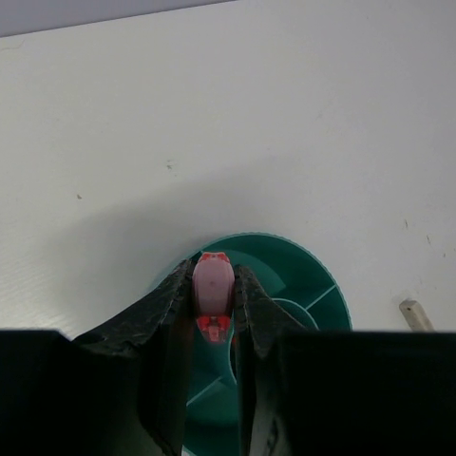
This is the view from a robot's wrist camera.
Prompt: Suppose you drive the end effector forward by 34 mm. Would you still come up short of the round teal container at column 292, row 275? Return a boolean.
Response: True

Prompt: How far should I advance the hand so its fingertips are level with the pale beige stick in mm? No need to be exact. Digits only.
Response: 102

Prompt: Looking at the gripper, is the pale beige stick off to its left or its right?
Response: right

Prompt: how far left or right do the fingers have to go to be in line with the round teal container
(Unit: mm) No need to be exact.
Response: right: 56

